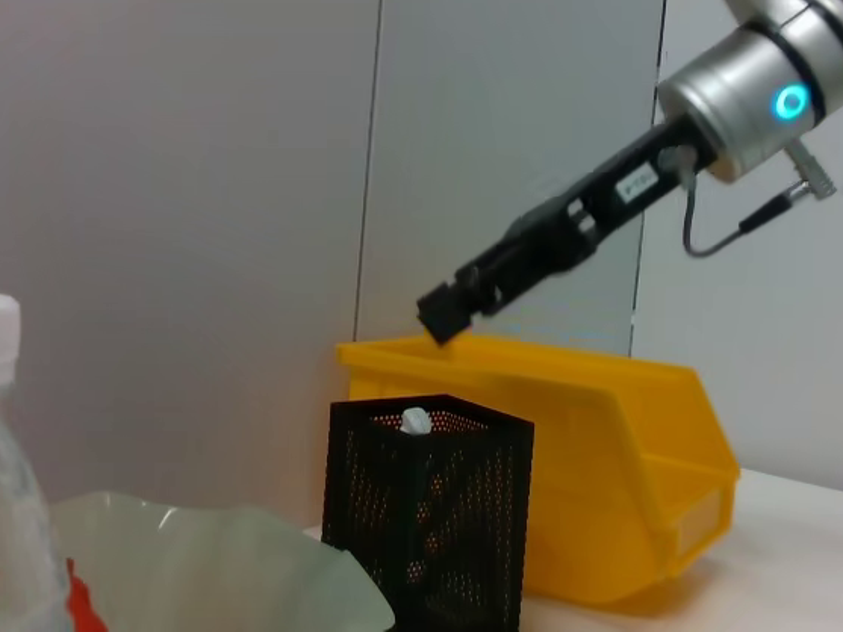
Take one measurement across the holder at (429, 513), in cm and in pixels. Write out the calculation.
Actual size ≈ 9.5 cm
Opposite edges: (324, 506), (525, 521)
Size in the image = √((525 - 324)² + (521 - 506)²) = 202 px
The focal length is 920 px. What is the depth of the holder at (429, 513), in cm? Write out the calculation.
Depth = focal length × actual size / size in the image = 920 × 9.5 / 202 = 43.3 cm
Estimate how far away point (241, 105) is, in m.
0.511
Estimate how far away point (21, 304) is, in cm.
42.5
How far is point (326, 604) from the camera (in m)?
0.374
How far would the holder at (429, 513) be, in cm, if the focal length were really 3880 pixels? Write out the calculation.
Depth = focal length × actual size / size in the image = 3880 × 9.5 / 202 = 182.5 cm
